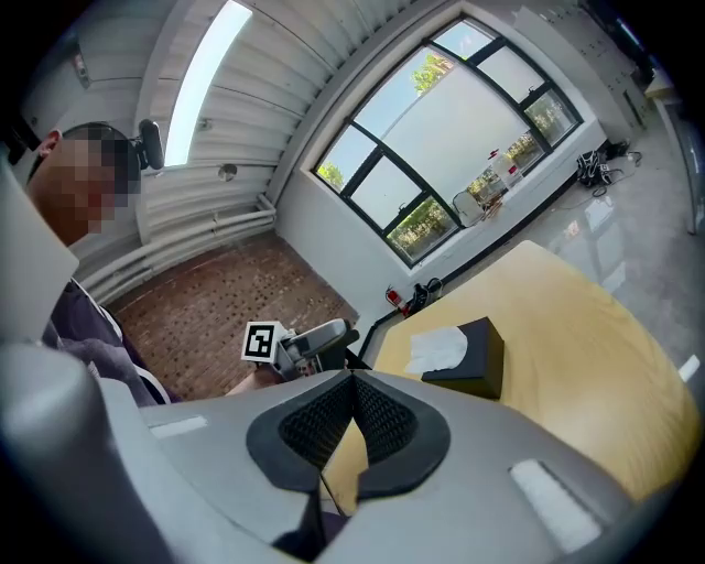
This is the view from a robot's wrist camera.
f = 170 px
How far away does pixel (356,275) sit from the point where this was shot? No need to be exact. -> Roughly 2.5 meters.
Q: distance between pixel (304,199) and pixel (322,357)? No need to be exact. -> Roughly 2.5 meters.
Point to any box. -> (476,358)
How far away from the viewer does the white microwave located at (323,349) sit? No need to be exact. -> White microwave not found.
